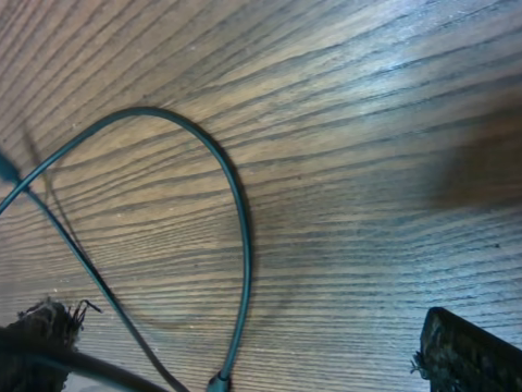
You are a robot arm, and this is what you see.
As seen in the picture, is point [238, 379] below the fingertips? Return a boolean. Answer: True
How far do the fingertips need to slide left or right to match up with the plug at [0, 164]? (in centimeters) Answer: 17.8cm left
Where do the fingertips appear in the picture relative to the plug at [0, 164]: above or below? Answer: Below
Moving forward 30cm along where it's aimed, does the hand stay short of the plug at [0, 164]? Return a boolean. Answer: False
